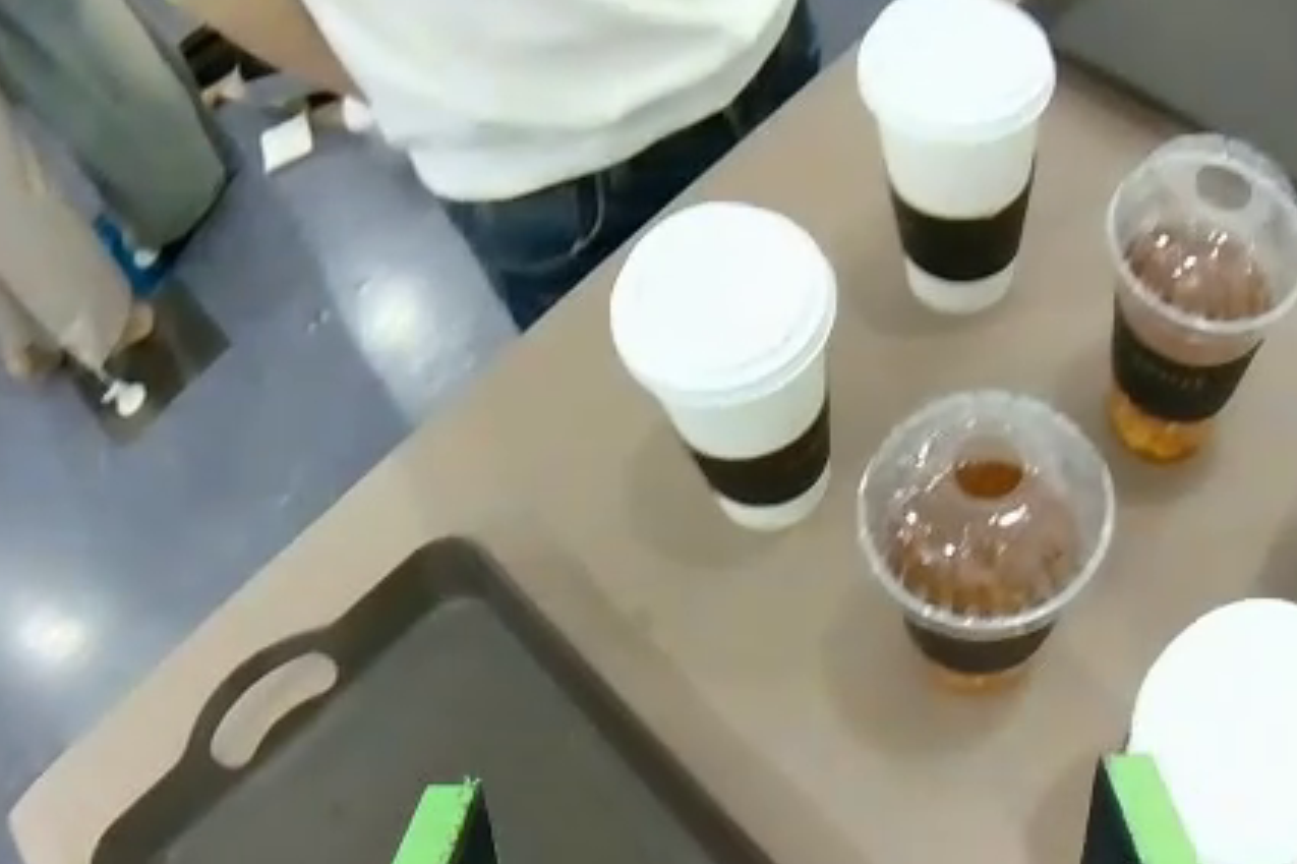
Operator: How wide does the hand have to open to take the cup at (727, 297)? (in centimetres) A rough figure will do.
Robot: About 8 cm.
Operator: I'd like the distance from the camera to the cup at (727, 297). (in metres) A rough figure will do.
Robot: About 0.43 m.
